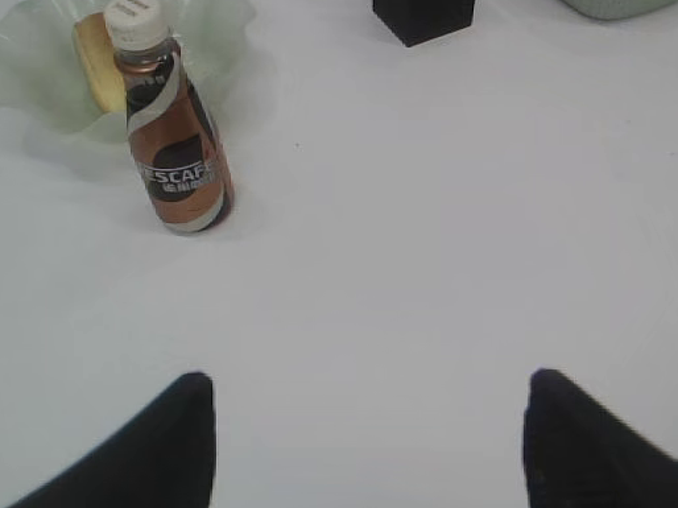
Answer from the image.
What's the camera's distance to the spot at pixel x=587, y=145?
~19.7 in
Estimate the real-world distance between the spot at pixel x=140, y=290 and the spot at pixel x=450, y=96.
~11.6 in
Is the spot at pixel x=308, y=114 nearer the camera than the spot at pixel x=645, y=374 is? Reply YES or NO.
NO
